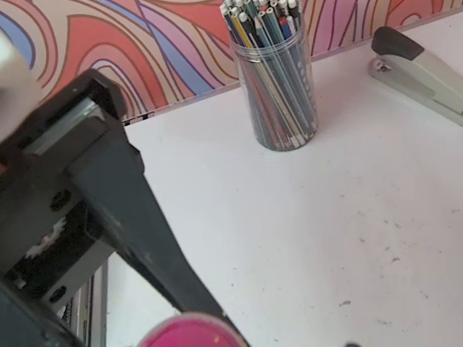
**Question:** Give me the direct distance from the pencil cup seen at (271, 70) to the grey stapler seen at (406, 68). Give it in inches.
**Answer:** ~7.4in

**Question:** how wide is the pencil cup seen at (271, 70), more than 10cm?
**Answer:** no

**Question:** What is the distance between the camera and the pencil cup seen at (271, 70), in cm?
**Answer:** ~44.8cm

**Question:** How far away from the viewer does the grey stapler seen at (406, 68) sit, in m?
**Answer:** ~0.523m

